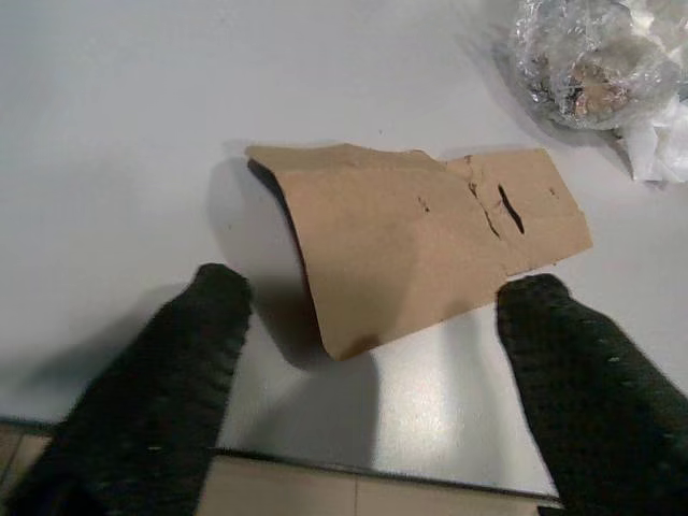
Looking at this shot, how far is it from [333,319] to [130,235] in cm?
5.0

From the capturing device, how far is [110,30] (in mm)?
116

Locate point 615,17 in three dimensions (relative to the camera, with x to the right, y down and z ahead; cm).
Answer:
(12.9, -11.1, 20.7)

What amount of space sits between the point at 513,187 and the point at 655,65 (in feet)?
0.341

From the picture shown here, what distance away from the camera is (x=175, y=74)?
0.394ft

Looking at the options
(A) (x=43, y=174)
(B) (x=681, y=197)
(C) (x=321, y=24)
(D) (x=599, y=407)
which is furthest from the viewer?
(B) (x=681, y=197)

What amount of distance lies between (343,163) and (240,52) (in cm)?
5.1

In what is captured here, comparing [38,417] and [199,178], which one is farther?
[199,178]

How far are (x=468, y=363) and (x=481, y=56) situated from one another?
159 mm

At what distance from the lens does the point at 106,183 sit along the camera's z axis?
0.098m

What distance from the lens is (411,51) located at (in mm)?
186

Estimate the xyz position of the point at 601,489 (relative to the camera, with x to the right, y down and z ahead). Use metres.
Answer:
(0.038, 0.035, 0.063)

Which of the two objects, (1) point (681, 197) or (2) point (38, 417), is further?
(1) point (681, 197)

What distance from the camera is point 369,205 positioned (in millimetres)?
120

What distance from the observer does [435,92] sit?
18.0cm

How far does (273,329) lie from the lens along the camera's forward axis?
4.05 inches

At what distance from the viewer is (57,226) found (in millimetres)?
90

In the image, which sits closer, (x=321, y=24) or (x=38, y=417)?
(x=38, y=417)

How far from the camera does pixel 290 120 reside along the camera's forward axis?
0.133m

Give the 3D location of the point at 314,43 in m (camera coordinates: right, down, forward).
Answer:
(-0.010, -0.074, 0.155)

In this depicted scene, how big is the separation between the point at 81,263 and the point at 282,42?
3.91 inches

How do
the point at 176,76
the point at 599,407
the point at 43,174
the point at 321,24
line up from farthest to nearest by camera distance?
the point at 321,24 > the point at 176,76 > the point at 43,174 > the point at 599,407

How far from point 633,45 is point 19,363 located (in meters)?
0.259
